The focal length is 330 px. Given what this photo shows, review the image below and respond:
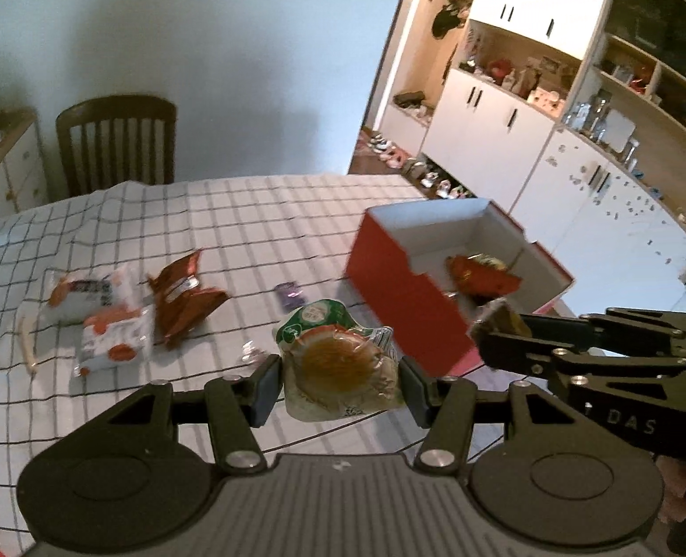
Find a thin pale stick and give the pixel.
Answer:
(26, 346)

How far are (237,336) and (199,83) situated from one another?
37.94 inches

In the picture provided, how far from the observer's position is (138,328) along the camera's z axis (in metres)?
0.29

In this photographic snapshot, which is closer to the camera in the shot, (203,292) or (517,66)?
(203,292)

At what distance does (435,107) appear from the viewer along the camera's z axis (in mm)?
2435

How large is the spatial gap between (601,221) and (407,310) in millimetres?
1785

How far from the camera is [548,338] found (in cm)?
16.2

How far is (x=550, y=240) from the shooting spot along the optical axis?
1.76 metres

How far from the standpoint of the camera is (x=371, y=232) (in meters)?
0.39

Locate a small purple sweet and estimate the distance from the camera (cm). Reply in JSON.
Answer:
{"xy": [289, 293], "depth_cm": 40.5}

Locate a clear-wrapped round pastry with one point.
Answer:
(340, 364)

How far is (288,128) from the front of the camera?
3.872 feet

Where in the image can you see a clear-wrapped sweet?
(252, 355)

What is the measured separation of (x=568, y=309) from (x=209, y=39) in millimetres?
2251

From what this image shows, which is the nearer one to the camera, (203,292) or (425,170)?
(203,292)

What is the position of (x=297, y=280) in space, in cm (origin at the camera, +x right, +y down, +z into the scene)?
(-5.9, 0.2, 43.2)

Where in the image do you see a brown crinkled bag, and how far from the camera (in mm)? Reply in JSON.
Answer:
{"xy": [181, 297], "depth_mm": 312}

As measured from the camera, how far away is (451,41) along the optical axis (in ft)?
7.61

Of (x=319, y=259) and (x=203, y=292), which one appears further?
(x=319, y=259)

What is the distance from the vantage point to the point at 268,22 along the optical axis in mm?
831

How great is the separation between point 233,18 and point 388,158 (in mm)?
2027

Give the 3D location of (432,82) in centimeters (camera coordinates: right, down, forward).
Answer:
(84.8, -186.2, 266.0)
